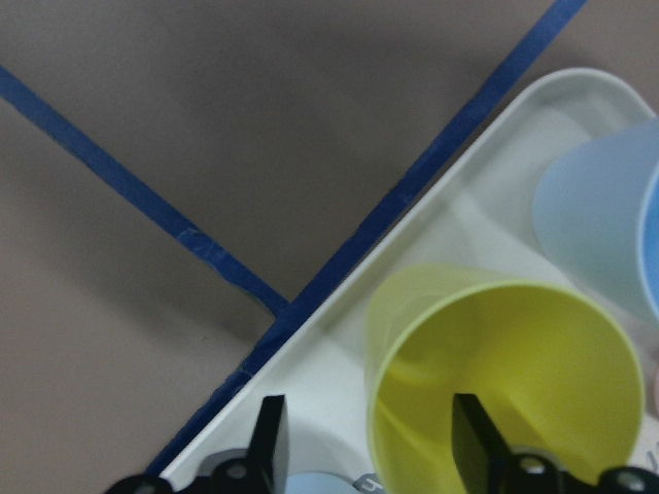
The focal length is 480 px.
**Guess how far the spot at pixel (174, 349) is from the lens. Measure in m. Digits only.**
0.206

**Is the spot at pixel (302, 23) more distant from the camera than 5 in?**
yes

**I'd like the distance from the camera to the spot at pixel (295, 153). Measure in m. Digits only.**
0.197

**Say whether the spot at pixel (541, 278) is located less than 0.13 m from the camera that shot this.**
no

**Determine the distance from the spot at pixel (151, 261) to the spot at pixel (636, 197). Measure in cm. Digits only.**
17.3

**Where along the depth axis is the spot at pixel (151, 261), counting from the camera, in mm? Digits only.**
200

